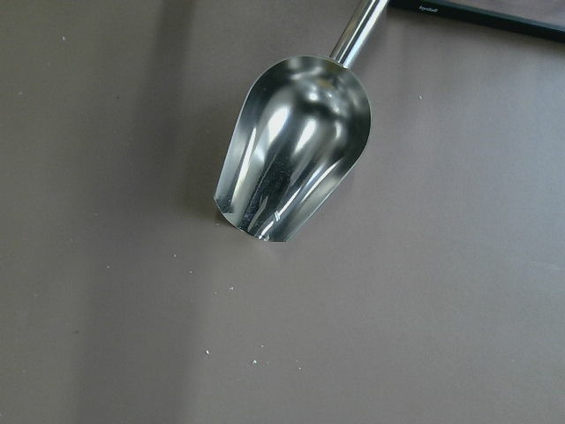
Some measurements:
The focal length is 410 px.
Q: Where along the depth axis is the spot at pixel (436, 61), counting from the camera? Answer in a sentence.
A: It's roughly 35.1 centimetres from the lens.
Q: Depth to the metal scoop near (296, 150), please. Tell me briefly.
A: Maybe 32.0 centimetres.
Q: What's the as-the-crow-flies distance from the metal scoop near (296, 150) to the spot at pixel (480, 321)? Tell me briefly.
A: Just about 21.5 centimetres.
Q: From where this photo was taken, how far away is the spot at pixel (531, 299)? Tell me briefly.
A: Roughly 35.3 centimetres.
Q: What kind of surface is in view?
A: A plain grey-brown flat surface
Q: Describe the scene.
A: A shiny metal scoop lies on a plain grey-brown surface, with its handle pointing up and to the right. Small pale specks are scattered over the surface. Part of a dark, straight-edged object shows at the top right.
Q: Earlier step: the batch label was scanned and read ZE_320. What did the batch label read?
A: The batch label read ZE_320.
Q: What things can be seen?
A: A metal scoop, small pale specks, part of a dark-edged object
